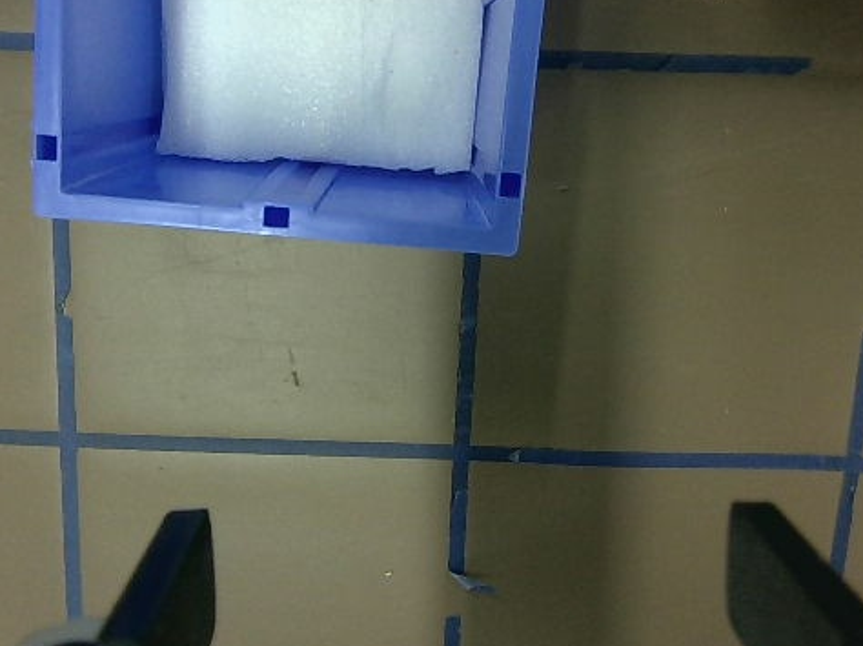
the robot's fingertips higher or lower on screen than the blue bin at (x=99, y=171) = Lower.
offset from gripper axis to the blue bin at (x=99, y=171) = Left: 150 mm, up: 56 mm.
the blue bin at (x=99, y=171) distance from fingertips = 280 mm.
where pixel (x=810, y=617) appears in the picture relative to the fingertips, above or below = Below.
